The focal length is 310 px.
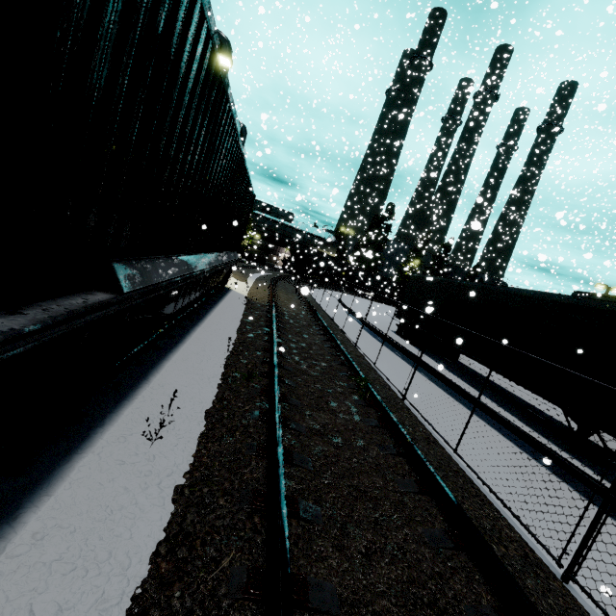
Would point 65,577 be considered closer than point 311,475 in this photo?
Yes

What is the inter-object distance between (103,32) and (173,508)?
10.8 feet

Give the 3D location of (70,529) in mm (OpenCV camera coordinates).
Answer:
(-1590, 1487, 2064)

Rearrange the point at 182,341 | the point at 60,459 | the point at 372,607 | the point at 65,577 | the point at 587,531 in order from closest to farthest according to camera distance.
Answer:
the point at 65,577 → the point at 372,607 → the point at 60,459 → the point at 587,531 → the point at 182,341

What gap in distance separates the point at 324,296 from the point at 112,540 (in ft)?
84.4

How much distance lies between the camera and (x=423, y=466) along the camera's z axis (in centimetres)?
415

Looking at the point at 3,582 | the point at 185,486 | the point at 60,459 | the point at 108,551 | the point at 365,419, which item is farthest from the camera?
the point at 365,419

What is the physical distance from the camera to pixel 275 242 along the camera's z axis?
57688 mm

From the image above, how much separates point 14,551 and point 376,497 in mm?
3085

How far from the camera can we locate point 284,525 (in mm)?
2424

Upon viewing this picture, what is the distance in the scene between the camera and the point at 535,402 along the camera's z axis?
12078mm

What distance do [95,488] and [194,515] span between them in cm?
80

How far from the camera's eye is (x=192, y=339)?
6.12 m

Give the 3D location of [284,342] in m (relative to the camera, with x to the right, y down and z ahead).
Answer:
(-0.64, 0.92, 8.30)

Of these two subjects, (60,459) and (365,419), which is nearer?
(60,459)

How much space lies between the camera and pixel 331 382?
6547 millimetres

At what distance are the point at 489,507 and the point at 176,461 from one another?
4.10 metres

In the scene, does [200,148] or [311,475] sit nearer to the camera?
[311,475]

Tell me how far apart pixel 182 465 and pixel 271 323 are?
21.5 ft

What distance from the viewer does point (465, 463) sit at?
509cm

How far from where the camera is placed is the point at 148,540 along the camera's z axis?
88.3 inches

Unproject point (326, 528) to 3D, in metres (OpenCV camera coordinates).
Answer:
(0.17, 2.02, 2.81)

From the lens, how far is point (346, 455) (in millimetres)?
4074
